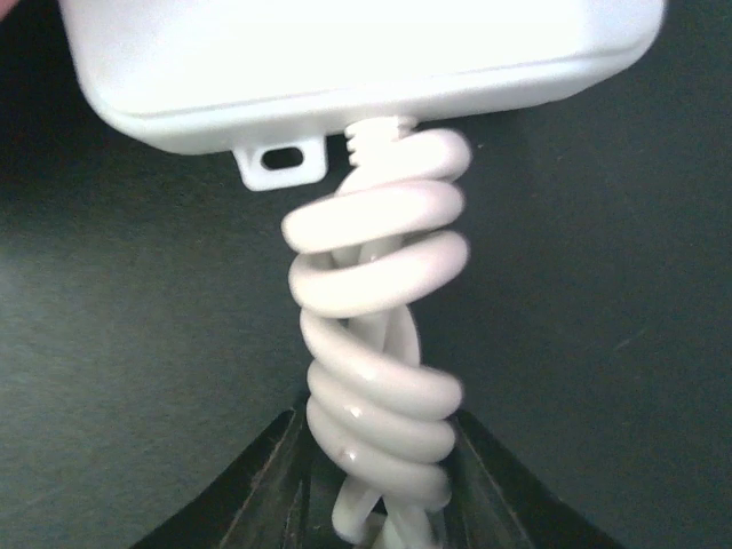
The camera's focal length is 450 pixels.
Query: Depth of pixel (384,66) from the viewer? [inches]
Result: Depth: 2.4 in.
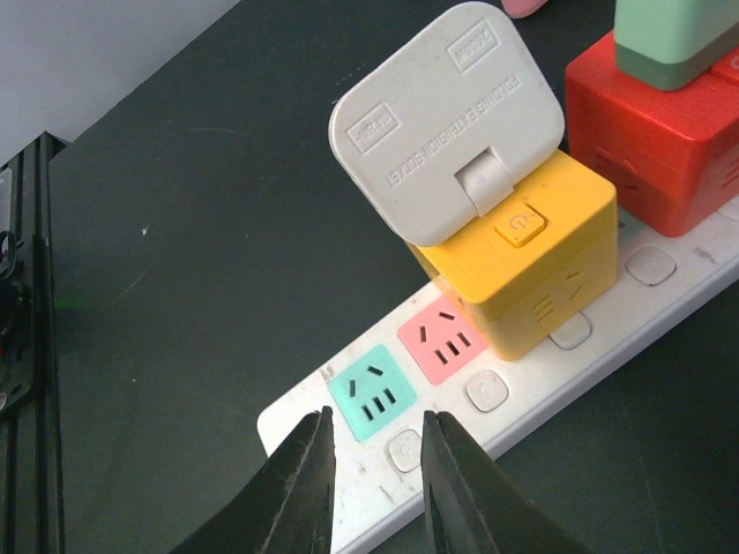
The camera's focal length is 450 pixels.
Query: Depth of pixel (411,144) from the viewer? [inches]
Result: Depth: 5.4 in.
